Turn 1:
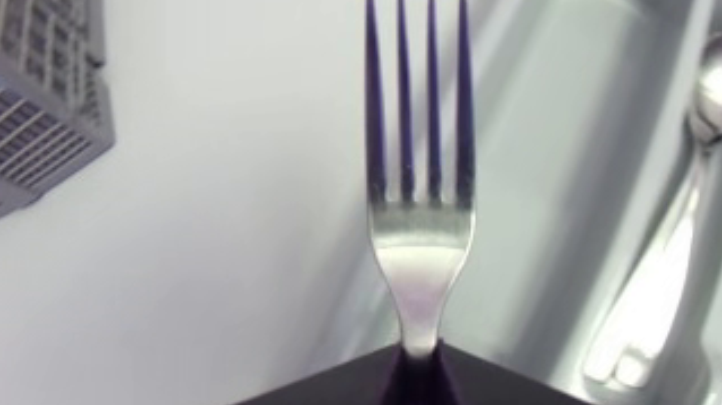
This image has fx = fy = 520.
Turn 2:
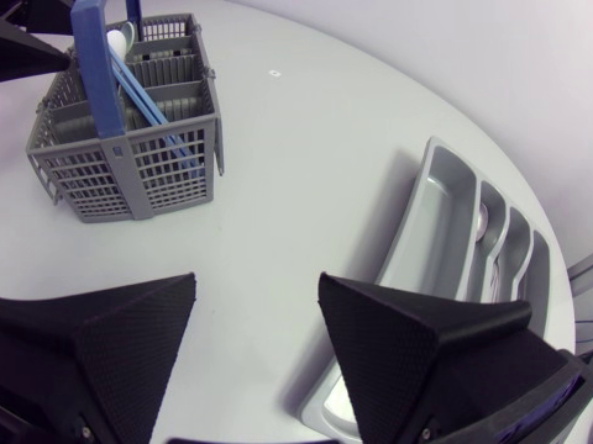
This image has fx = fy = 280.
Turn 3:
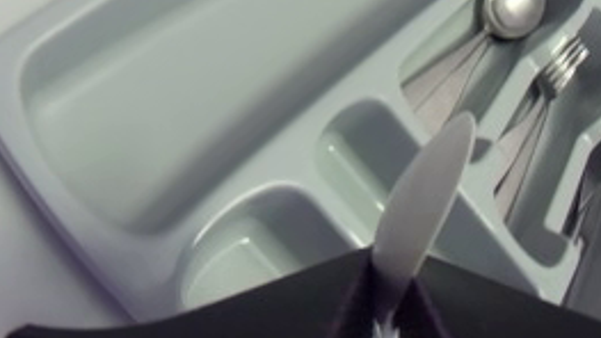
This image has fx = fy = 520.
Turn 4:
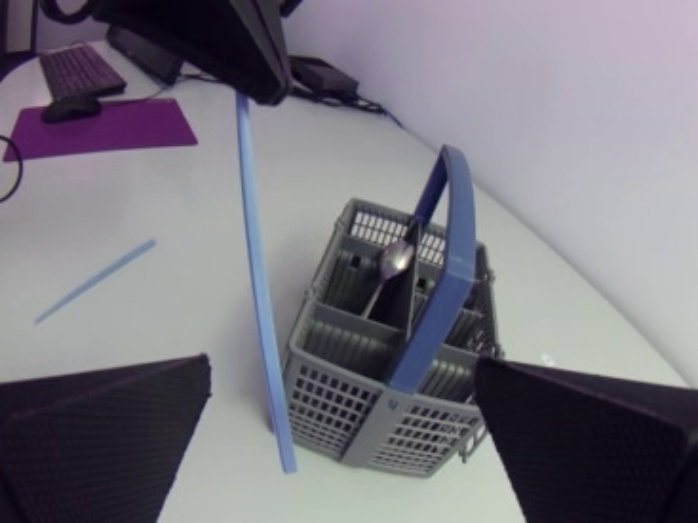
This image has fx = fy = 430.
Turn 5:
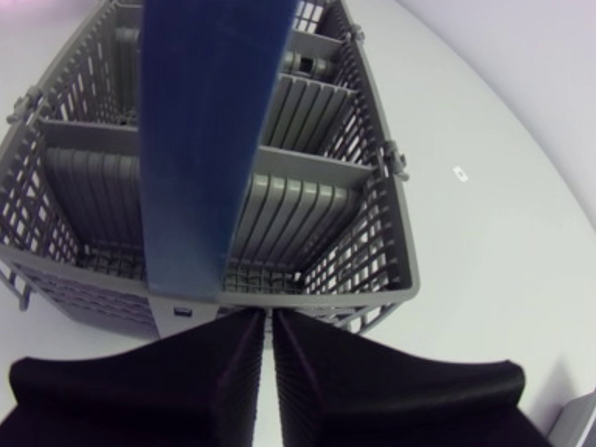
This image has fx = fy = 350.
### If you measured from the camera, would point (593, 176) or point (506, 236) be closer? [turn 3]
point (506, 236)

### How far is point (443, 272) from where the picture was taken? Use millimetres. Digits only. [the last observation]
275

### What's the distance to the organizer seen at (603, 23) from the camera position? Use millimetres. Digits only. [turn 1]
257

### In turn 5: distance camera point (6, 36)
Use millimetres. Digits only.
259

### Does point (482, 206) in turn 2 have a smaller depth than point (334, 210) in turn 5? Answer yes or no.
no

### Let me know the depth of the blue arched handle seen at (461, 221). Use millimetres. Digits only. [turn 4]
248

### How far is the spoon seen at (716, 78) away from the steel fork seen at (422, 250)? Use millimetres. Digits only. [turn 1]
219

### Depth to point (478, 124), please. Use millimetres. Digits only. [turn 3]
255

